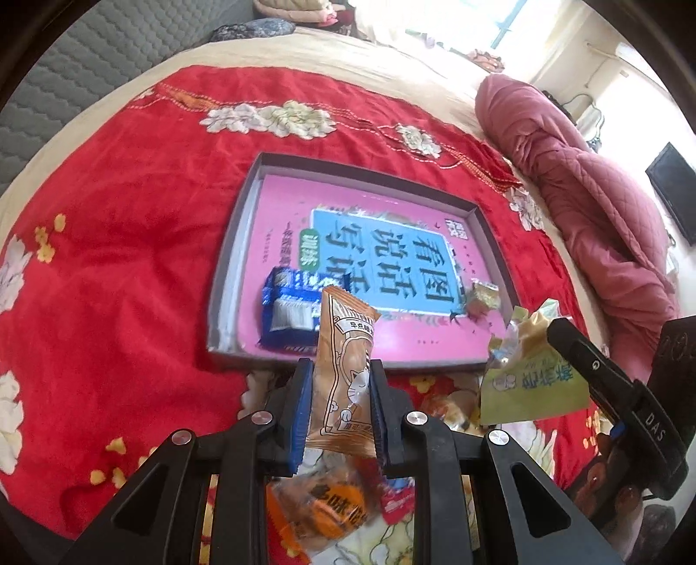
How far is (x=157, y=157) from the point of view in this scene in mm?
238

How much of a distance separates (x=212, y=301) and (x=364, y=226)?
17.8 centimetres

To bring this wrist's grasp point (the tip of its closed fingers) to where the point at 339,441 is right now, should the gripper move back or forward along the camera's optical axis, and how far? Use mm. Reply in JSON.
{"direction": "back", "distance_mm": 29}

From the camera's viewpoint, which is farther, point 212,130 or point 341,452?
point 212,130

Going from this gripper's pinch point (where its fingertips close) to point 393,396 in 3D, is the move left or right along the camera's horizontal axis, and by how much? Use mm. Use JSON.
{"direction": "right", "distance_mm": 18}

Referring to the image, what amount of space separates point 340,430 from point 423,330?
15.7 cm

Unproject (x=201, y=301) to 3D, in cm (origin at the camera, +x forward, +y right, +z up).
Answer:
(19.2, -11.2, -0.3)

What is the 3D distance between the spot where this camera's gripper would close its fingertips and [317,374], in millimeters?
21

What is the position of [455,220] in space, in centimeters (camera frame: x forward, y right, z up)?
(34.3, 15.7, 10.9)

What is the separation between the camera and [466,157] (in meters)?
0.448

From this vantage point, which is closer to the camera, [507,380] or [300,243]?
[507,380]

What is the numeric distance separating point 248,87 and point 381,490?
23.74 inches

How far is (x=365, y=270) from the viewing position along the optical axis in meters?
0.252

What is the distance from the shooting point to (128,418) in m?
0.124

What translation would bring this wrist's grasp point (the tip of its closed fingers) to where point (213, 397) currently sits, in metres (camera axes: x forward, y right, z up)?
(0.026, -0.086, -0.032)

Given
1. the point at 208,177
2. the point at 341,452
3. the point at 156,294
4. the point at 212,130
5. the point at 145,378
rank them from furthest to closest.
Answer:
the point at 212,130
the point at 208,177
the point at 156,294
the point at 145,378
the point at 341,452

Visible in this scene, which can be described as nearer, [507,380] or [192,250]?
[507,380]

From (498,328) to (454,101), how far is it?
93.5 cm

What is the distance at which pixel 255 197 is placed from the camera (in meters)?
0.255

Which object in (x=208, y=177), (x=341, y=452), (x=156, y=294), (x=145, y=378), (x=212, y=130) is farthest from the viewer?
(x=212, y=130)

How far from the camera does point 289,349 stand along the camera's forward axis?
18.6 cm

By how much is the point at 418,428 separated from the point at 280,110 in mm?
460

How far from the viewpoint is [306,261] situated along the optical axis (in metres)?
0.238

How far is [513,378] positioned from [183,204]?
313 millimetres

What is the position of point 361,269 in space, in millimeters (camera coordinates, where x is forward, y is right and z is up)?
(252, 18, 27)

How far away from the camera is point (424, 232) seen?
1.013ft

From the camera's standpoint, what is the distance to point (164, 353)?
15.5 centimetres
